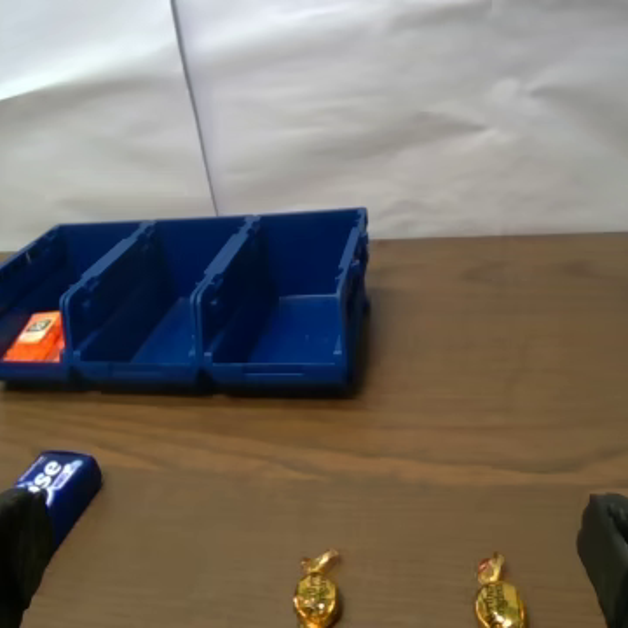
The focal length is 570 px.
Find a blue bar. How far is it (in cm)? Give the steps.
Location: (60, 480)
Opposite edges: (28, 470), (84, 510)
Apparent size = √((84 - 28)² + (510 - 470)²) = 69 px
True size ≈ 3.9 cm
Depth = focal length × true size / apparent size = 570 × 3.9 / 69 = 32.2 cm
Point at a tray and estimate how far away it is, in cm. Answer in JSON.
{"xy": [281, 377], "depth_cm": 37.7}
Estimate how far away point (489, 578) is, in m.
0.26
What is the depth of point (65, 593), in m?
0.29
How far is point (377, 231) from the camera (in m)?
0.61
